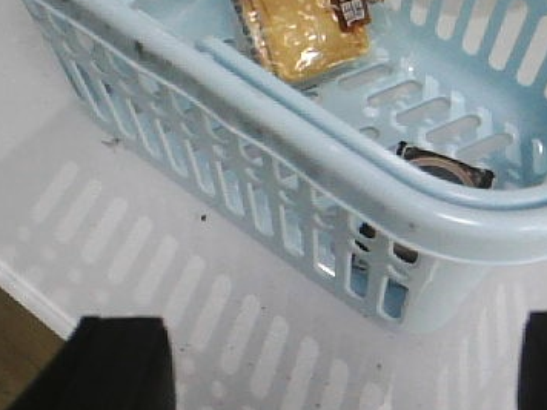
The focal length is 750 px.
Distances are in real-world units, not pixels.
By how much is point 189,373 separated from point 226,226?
0.083 m

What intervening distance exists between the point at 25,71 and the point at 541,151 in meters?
0.320

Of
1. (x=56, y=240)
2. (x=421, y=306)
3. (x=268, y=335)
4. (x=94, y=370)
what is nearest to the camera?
(x=94, y=370)

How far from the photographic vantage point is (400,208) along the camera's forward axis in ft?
0.716

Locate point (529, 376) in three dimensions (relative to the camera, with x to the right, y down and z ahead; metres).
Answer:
(0.036, 0.024, 0.105)

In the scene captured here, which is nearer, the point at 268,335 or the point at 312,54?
the point at 268,335

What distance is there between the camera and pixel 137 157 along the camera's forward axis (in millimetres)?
449

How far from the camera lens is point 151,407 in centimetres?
9.9

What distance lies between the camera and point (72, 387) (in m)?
0.095

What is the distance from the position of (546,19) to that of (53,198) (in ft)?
0.981

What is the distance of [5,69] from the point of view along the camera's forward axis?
0.482m

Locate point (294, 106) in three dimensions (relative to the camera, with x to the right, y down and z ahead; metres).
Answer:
(0.006, -0.031, 0.234)

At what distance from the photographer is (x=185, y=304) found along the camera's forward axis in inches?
15.91

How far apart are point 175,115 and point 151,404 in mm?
259

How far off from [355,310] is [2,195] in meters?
0.207

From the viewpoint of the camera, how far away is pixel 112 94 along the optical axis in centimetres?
39.0

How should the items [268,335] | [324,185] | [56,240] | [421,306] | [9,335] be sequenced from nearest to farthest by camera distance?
[324,185] → [421,306] → [268,335] → [56,240] → [9,335]

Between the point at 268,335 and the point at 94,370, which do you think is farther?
the point at 268,335

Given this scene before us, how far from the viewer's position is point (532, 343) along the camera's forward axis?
103 mm

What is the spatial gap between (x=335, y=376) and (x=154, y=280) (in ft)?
0.356

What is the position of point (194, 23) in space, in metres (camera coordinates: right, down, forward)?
(-0.052, -0.118, 0.494)

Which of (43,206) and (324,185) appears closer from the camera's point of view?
(324,185)

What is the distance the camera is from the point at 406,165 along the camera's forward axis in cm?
22.3
